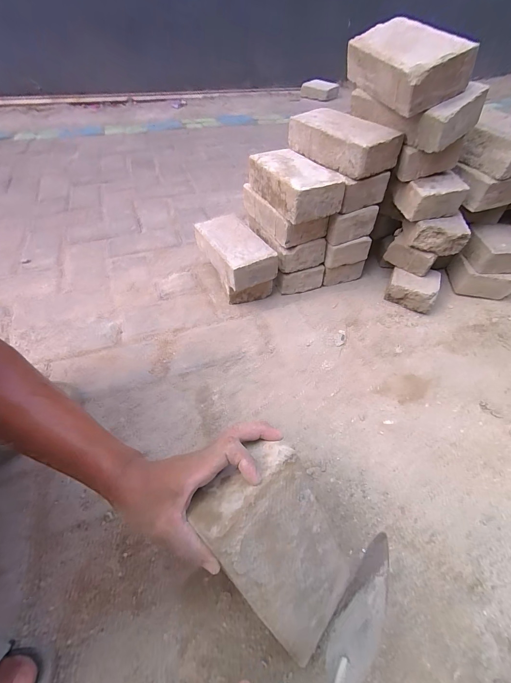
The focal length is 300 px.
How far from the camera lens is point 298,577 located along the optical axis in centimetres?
28.5

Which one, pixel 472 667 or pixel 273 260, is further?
pixel 273 260

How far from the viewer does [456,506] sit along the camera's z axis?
0.43 meters

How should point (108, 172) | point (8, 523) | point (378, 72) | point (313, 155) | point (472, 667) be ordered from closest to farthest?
1. point (472, 667)
2. point (8, 523)
3. point (378, 72)
4. point (313, 155)
5. point (108, 172)

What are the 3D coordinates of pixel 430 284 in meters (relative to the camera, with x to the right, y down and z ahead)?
(0.385, -0.124, 0.655)

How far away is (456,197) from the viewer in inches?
22.46

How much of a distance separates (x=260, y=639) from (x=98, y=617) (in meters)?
0.19

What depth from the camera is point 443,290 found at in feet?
2.36

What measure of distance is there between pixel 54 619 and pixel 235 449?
321 mm

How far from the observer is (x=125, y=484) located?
0.866 feet

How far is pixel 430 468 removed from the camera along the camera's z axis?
0.46 meters

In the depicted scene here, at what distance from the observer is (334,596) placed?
1.069ft

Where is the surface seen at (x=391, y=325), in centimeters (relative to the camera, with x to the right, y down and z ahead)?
(30.5, -3.6, 66.9)

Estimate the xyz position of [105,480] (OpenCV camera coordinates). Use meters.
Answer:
(-0.135, 0.126, 0.270)

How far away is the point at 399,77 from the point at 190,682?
83.8 centimetres

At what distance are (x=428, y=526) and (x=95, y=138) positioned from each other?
1.84m

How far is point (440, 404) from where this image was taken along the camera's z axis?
1.761 ft

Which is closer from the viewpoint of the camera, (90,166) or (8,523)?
(8,523)

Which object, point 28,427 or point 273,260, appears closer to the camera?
point 28,427

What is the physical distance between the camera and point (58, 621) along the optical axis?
342mm

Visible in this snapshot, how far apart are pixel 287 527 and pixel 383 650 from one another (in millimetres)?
216

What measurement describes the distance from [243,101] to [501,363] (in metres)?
1.99

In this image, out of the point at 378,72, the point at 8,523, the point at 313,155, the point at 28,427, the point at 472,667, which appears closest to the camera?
the point at 28,427
